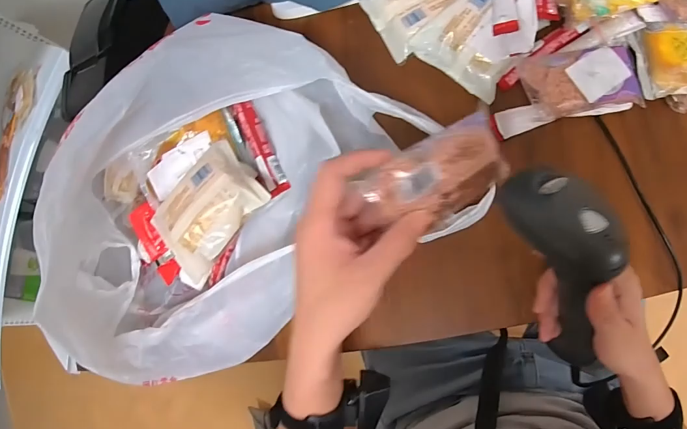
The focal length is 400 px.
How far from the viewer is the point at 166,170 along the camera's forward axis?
0.428 meters

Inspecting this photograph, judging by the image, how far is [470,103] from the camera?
38.0cm

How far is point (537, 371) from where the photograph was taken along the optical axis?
1.340 ft

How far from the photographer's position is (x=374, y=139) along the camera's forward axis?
0.402m

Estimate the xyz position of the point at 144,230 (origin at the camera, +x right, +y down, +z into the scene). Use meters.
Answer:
(-0.247, 0.013, 0.449)

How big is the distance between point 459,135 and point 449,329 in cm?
18.0

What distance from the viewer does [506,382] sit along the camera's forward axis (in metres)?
0.424

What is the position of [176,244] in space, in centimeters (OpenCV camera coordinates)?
(-17.7, 2.7, 39.5)

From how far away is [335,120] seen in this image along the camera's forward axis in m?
0.422

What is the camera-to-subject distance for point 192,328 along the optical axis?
0.421m

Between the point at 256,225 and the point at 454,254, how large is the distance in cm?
21.2

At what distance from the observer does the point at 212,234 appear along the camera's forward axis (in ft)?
1.324

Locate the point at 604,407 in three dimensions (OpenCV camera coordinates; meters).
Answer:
(0.253, 0.192, 0.300)

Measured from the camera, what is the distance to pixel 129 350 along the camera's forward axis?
39.6 centimetres
